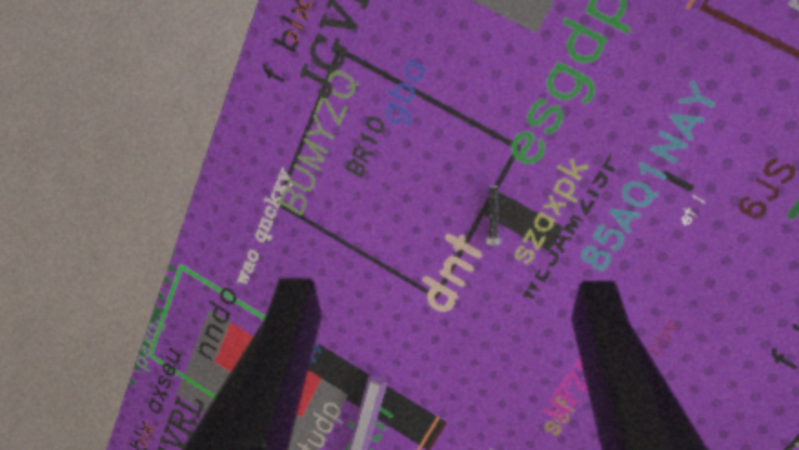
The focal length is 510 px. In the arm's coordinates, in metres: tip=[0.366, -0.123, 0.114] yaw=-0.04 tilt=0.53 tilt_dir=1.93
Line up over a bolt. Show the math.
Bolt: at (494, 217)
Where the gripper would land: (489, 240)
Offset right in the image ≈ 0.001 m
Offset up in the image ≈ 0.008 m
Image right, in the arm's axes = (cos(yaw), sin(yaw)) = (cos(-0.04), sin(-0.04)) = (0.999, -0.040)
Image up, in the arm's axes = (-sin(yaw), cos(yaw)) = (0.040, 0.999)
Move = offset right × image right + offset up × image up = 0.001 × (0.999, -0.040) + 0.008 × (0.040, 0.999) = (0.001, 0.008) m
New position = tip + move = (0.366, -0.123) + (0.001, 0.008) = (0.367, -0.115) m
Distance to move = √(0.001² + 0.008²) = 0.008 m
Already lined up (within 0.02 m)? 0.008 < 0.02, so yes
